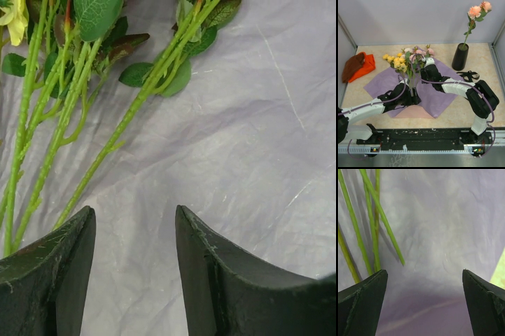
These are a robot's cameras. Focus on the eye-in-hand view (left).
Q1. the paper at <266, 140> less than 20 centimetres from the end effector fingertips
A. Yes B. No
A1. A

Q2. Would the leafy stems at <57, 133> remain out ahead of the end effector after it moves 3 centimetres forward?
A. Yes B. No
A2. A

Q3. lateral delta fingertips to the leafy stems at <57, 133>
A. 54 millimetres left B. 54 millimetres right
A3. A

